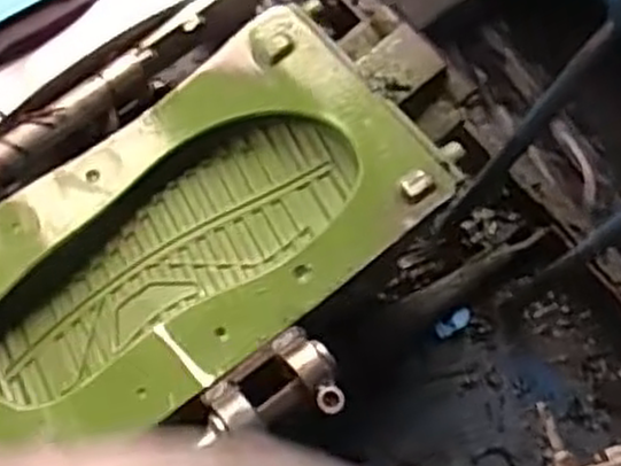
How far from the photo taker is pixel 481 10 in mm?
1583

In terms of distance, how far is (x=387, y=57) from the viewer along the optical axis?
583 mm

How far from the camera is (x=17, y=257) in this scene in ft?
1.715

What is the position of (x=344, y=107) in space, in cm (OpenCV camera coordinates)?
(1.9, -7.9, 56.6)

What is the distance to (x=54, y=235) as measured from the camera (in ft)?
1.753

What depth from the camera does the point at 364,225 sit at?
0.543 m

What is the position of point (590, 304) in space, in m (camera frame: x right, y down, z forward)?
(0.206, 0.054, 0.711)

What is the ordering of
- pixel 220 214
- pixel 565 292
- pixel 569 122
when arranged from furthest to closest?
1. pixel 569 122
2. pixel 565 292
3. pixel 220 214

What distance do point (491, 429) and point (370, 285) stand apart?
137 millimetres

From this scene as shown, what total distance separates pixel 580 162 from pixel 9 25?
113.5cm

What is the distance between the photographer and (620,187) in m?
1.488

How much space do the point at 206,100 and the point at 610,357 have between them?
14.34 inches

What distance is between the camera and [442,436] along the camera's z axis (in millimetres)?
676

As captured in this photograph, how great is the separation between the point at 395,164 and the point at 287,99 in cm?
7.8

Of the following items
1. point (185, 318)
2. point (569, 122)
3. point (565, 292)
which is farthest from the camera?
point (569, 122)

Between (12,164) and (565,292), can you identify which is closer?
(12,164)

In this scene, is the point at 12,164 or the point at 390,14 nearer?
the point at 12,164

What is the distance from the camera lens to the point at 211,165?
58.1 centimetres

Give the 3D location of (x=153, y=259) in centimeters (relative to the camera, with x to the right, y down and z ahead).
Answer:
(-10.2, 1.7, 56.1)

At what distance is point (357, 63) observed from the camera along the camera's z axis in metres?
0.583

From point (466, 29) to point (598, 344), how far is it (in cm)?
101.7

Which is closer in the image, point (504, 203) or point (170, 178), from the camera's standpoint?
point (170, 178)

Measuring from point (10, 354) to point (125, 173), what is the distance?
135 mm
